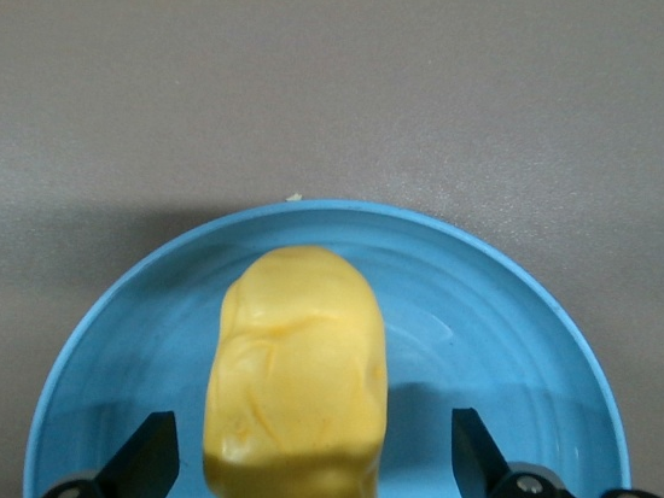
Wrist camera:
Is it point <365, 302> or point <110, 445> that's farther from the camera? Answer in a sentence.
For point <365, 302> versus point <110, 445>, the deeper object is point <110, 445>.
